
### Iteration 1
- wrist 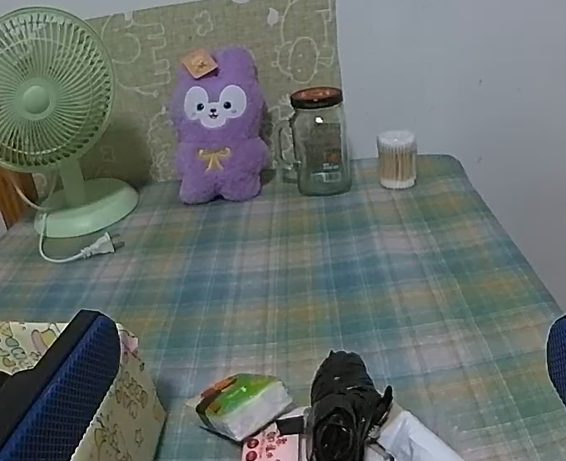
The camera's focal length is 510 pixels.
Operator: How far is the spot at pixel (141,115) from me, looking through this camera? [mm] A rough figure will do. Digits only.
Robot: 803
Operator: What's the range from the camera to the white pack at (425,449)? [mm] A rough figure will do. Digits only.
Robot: 287
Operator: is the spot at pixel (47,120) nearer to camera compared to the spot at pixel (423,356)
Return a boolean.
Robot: False

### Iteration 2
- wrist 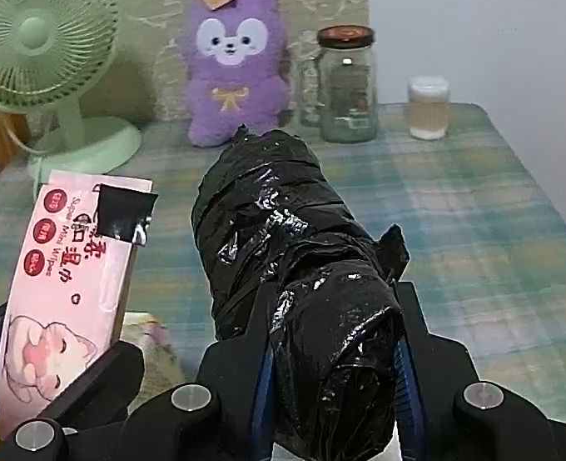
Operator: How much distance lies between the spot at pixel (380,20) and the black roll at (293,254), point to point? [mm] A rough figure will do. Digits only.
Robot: 645
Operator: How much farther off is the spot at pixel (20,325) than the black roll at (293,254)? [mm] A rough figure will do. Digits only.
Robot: 22
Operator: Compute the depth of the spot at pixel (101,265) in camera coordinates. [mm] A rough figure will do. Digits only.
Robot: 148
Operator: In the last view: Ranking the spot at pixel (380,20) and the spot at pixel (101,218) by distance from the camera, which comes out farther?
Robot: spot at pixel (380,20)
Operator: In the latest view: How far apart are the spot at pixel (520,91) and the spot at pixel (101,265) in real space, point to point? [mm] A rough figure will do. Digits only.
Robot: 761
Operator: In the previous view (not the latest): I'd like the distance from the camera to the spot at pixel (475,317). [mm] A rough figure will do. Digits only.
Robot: 449
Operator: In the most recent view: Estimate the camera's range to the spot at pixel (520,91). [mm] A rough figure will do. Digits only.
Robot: 732
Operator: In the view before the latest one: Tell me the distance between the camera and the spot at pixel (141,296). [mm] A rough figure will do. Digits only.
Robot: 554
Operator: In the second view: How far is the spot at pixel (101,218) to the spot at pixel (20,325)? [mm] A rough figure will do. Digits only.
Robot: 44
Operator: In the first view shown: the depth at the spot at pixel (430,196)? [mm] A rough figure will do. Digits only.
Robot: 681
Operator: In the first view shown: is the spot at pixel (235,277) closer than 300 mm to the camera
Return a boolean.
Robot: False
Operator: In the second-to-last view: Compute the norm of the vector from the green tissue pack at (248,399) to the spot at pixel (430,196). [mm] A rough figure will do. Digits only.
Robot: 442
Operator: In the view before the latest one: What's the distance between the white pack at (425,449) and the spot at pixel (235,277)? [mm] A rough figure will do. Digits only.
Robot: 324
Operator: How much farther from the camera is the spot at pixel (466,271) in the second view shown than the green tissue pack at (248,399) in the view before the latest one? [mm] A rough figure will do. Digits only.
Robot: 102
